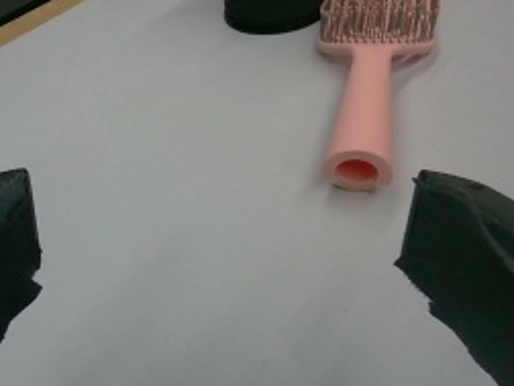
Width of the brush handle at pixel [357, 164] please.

Around 2.5 centimeters

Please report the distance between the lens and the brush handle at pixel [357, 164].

Around 21.1 centimeters

